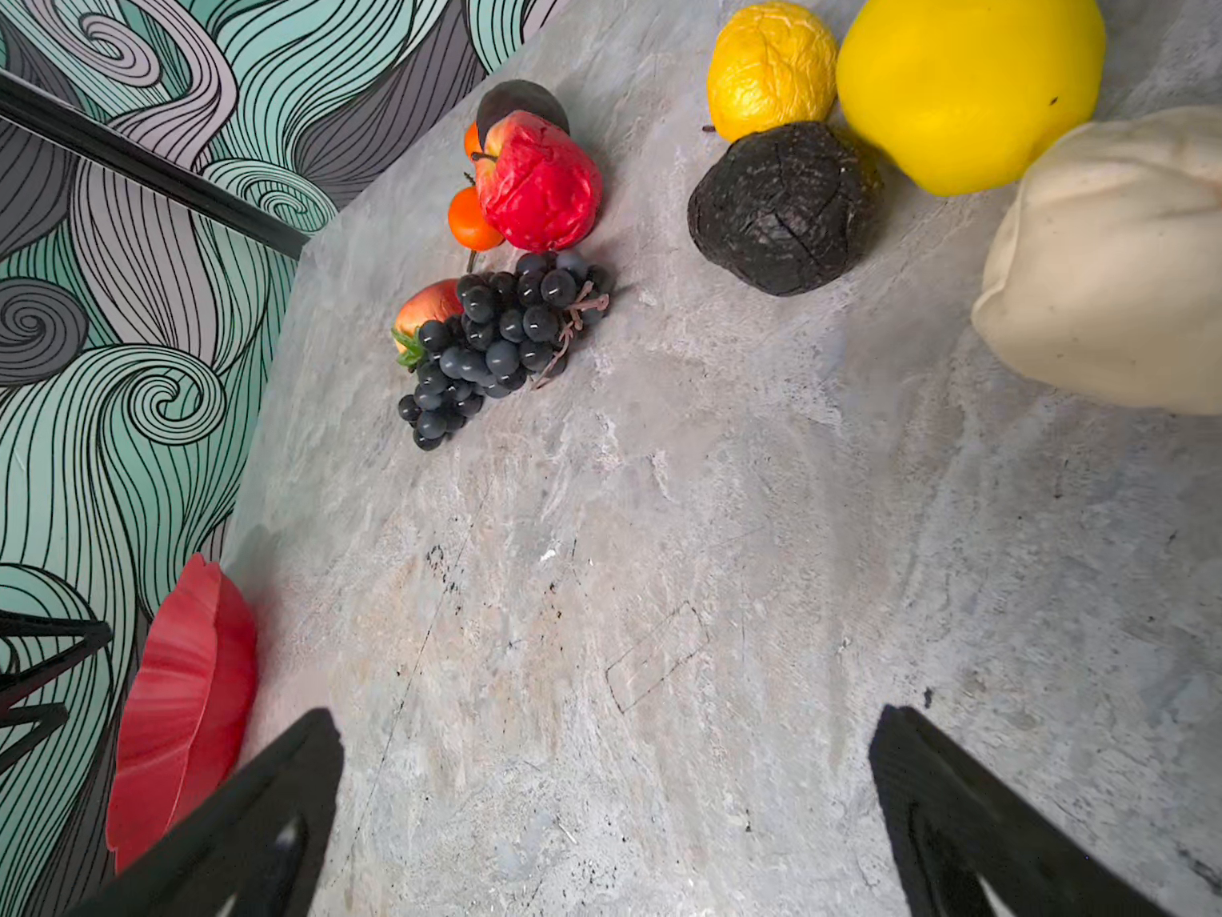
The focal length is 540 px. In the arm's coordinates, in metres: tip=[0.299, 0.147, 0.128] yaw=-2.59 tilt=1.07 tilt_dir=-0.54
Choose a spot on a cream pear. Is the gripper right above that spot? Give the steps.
Cream pear: at (1163, 262)
Spot straight below the gripper: (835, 714)
Error right in the picture ≈ 0.101 m
Error up in the picture ≈ 0.080 m
Picture right, in the arm's axes = (cos(yaw), sin(yaw)) = (cos(-2.59), sin(-2.59)) = (-0.852, -0.524)
Picture up, in the arm's axes = (-sin(yaw), cos(yaw)) = (0.524, -0.852)
Move = error right · picture right + error up · picture up = 0.101 · (-0.852, -0.524) + 0.080 · (0.524, -0.852) = (-0.044, -0.121) m
Target = tip + move = (0.299, 0.147) + (-0.044, -0.121) = (0.255, 0.026) m
Distance to move = √((-0.044)² + (-0.121)²) = 0.129 m
Lined up (within 0.02 m)? 0.129 ≥ 0.02, so no
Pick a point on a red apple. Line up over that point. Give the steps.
Red apple: at (540, 180)
Spot straight below the gripper: (835, 714)
Error right in the picture ≈ -0.099 m
Error up in the picture ≈ 0.250 m
Picture right, in the arm's axes = (cos(yaw), sin(yaw)) = (cos(-2.59), sin(-2.59)) = (-0.852, -0.524)
Picture up, in the arm's axes = (-sin(yaw), cos(yaw)) = (0.524, -0.852)
Move = error right · picture right + error up · picture up = -0.099 · (-0.852, -0.524) + 0.250 · (0.524, -0.852) = (0.215, -0.161) m
Target = tip + move = (0.299, 0.147) + (0.215, -0.161) = (0.514, -0.014) m
Distance to move = √(0.215² + (-0.161)²) = 0.269 m
Lined up to begin with (within 0.02 m)? 0.269 ≥ 0.02, so no
